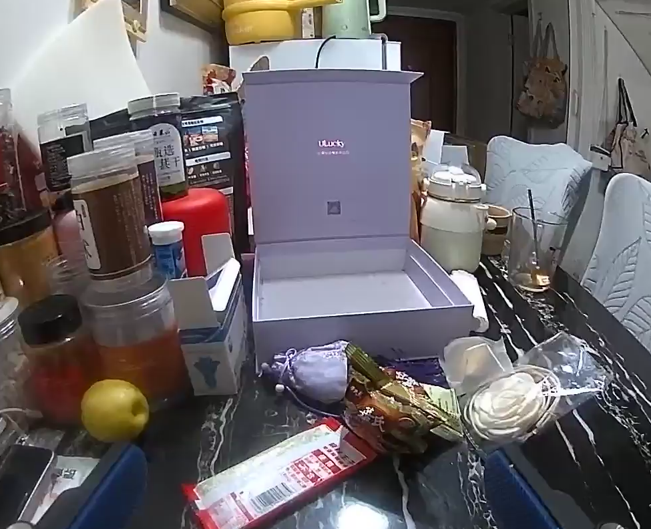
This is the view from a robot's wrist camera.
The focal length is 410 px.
Question: Please tell me the depth of the point at (396, 387) as seen from the camera.
Answer: About 267mm

Question: Which one is less deep in the scene, the red packet at (277, 489) or the lilac drawstring pouch at (314, 373)?
Answer: The red packet

Question: Can you see whether the brown wrapper at (394, 409) or the point at (432, 320) is farther from the camera?
Answer: The point at (432, 320)

Question: What is the distance between the brown wrapper at (394, 409) and the red packet at (277, 489), measured point to point?
Answer: About 97mm

Question: How far away from the viewer does the point at (352, 385) sit?
Answer: About 266mm

Question: What distance separates the point at (537, 361) from the camera?
Answer: About 309mm

